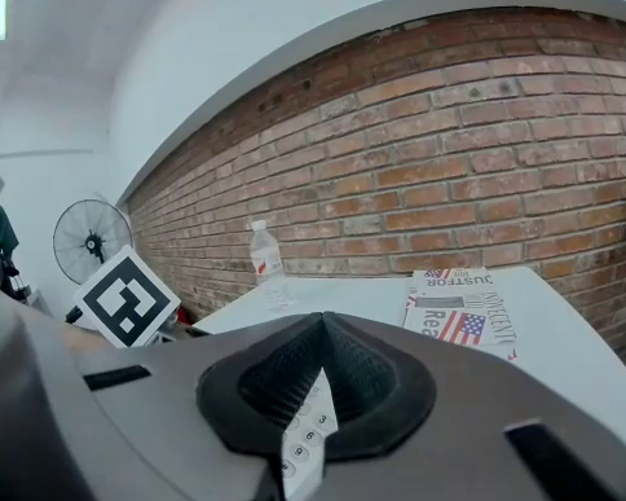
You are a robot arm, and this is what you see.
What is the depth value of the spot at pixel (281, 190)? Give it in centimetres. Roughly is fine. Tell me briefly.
The depth of the spot at pixel (281, 190) is 64 centimetres.
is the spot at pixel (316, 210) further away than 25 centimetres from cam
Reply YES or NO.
YES
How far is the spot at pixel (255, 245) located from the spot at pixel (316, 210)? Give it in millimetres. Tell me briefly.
From the spot at pixel (255, 245) to the spot at pixel (316, 210) it is 229 millimetres.
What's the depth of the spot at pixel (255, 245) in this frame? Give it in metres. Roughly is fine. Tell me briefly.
Relative to the camera, the spot at pixel (255, 245) sits at a depth of 0.46 metres.
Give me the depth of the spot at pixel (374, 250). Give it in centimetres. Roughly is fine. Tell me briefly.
The distance between the lens and the spot at pixel (374, 250) is 54 centimetres.
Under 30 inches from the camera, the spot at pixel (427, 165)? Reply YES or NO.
YES
